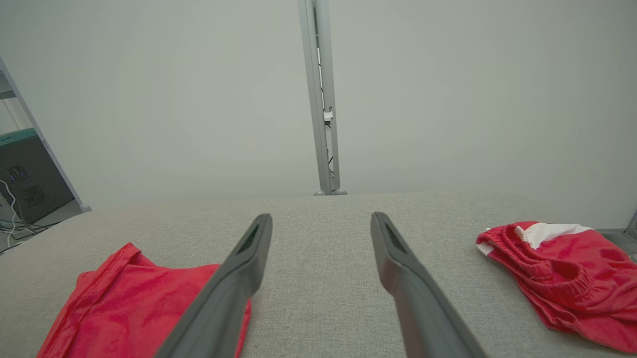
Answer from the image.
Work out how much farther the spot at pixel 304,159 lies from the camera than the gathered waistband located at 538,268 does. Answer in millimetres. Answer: roughly 560 millimetres
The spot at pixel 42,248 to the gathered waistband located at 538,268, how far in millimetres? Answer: roughly 820 millimetres
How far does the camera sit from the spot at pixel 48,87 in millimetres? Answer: roughly 773 millimetres
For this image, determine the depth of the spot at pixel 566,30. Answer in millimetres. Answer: roughly 552 millimetres
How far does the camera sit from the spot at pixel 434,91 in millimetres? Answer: roughly 661 millimetres
